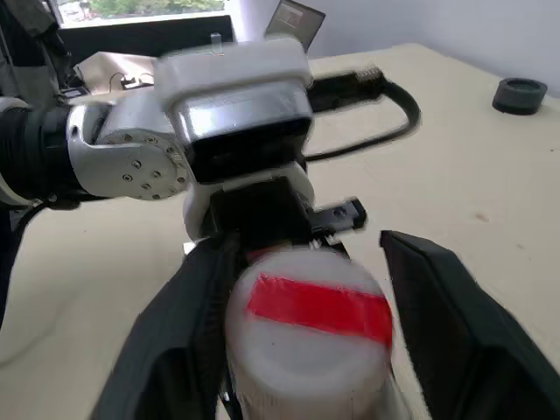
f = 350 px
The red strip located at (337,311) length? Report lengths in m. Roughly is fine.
approximately 0.03 metres

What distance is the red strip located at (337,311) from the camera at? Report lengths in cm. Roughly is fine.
approximately 8 centimetres

